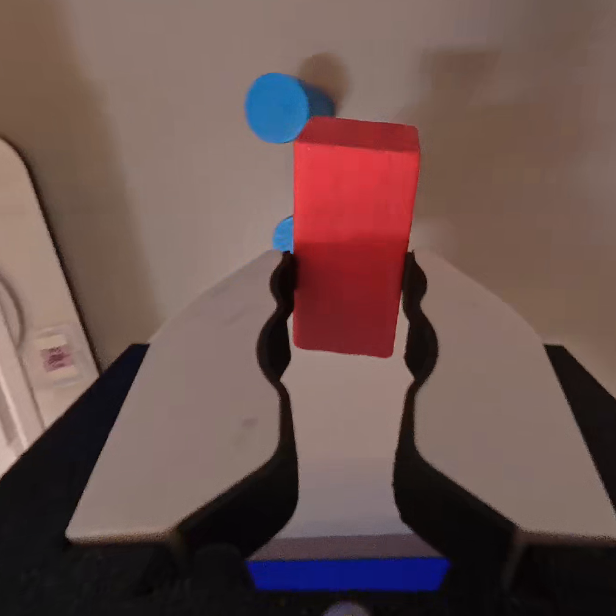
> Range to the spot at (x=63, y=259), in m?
0.345 meters
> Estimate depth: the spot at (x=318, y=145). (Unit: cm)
11.3 centimeters
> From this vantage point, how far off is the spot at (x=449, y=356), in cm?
8.8 centimeters
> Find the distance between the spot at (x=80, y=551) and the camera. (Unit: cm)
6.4 centimeters
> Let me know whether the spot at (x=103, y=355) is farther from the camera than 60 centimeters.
Nope
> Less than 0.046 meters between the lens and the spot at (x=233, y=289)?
Nope
